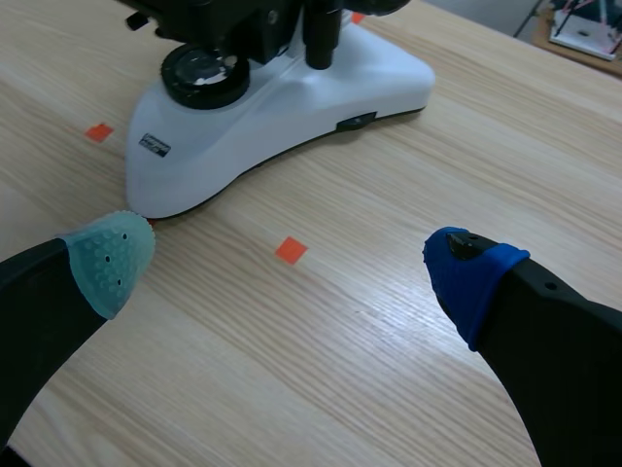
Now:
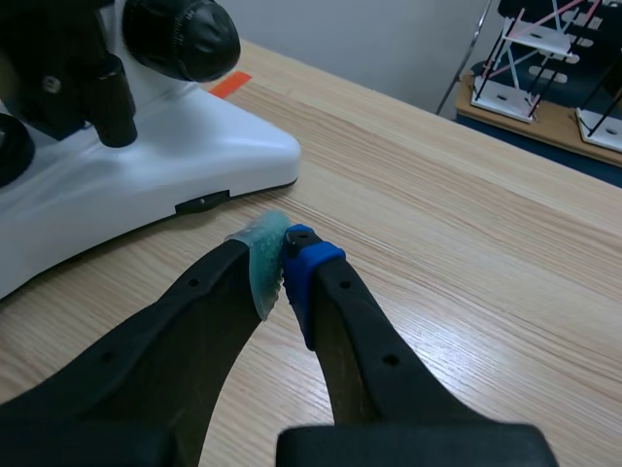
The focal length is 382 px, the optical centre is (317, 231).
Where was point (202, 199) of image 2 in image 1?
[357, 119]
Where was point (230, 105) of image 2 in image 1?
[377, 37]
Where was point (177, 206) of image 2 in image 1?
[338, 123]
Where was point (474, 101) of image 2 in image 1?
[553, 37]
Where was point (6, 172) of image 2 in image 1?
[237, 88]
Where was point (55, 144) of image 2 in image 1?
[262, 67]
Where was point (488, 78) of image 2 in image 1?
[572, 11]
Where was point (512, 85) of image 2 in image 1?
[598, 19]
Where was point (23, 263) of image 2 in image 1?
[238, 162]
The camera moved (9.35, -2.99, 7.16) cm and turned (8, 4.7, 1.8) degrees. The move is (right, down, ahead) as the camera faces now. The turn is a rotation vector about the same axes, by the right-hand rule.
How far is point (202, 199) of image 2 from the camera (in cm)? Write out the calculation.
Same point in image 1: (357, 119)
Lens distortion: small
Corrected for the turn = (357, 119) rotated by (-8, -4.7, -1.8) degrees = (322, 175)
Disparity in x = 322 − 202 = 120 px
Pixels from centre = 322 − 317 = 5 px
Depth = (focal length × move right − pixels from centre × move ahead) / disparity = (382 × 9.35 − 5 × 7.16) / 120 = (3571.7 − 35.8) / 120 = 3535.9 / 120 = 29.5 cm
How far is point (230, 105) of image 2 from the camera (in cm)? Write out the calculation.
Same point in image 1: (377, 37)
Lens distortion: small
Corrected for the turn = (377, 37) rotated by (-8, -4.7, -1.8) degrees = (338, 100)
Disparity in x = 338 − 230 = 108 px
Pixels from centre = 338 − 317 = 21 px
Depth = (focal length × move right − pixels from centre × move ahead) / disparity = (382 × 9.35 − 21 × 7.16) / 108 = (3571.7 − 150.36) / 108 = 3421.34 / 108 = 31.7 cm
